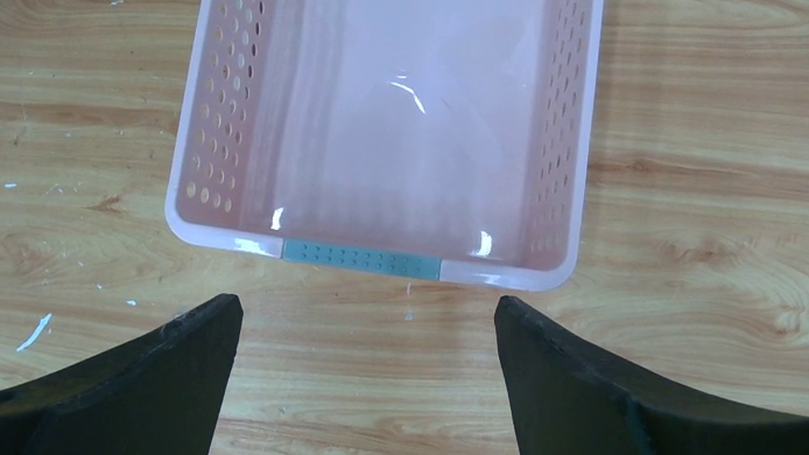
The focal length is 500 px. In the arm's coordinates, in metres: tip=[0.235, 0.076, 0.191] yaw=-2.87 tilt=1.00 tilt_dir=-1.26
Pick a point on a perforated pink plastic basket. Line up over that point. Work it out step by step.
Perforated pink plastic basket: at (389, 104)
Going straight down, the gripper lands at: (396, 307)
Offset right in the image ≈ -0.004 m
Offset up in the image ≈ 0.136 m
Image right, in the arm's axes = (cos(yaw), sin(yaw)) = (cos(-2.87), sin(-2.87)) = (-0.963, -0.268)
Image up, in the arm's axes = (-sin(yaw), cos(yaw)) = (0.268, -0.963)
Move = offset right × image right + offset up × image up = -0.004 × (-0.963, -0.268) + 0.136 × (0.268, -0.963) = (0.040, -0.130) m
New position = tip + move = (0.235, 0.076) + (0.040, -0.130) = (0.275, -0.054) m
Distance to move = √(0.040² + (-0.130)²) = 0.136 m
Lined up to begin with (within 0.02 m)? 0.136 ≥ 0.02, so no
